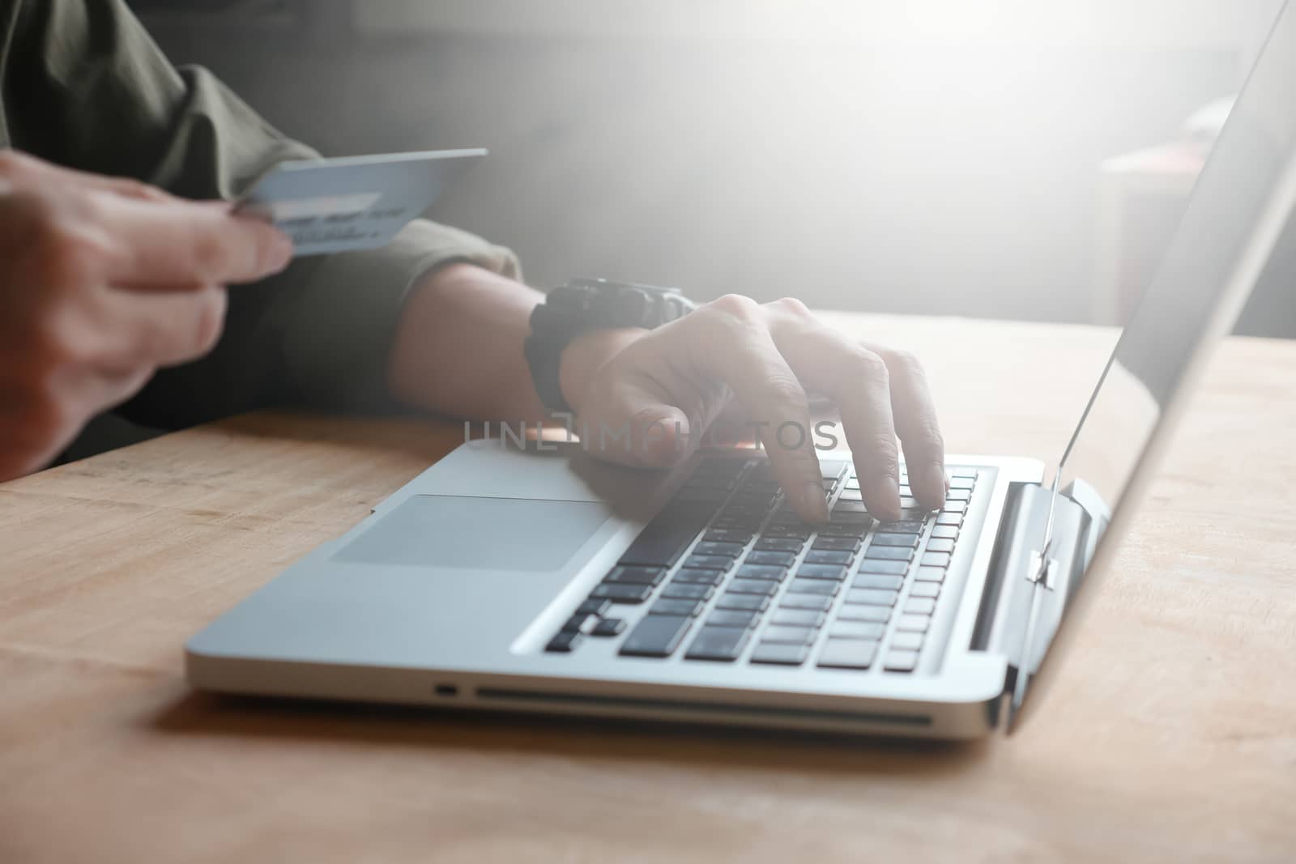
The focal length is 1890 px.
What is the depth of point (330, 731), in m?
0.52
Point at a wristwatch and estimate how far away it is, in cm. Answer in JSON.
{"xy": [591, 317], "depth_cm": 81.3}
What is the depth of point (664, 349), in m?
0.74
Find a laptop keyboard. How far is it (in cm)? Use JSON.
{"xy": [775, 574], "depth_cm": 58.0}
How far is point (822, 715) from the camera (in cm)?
50.8
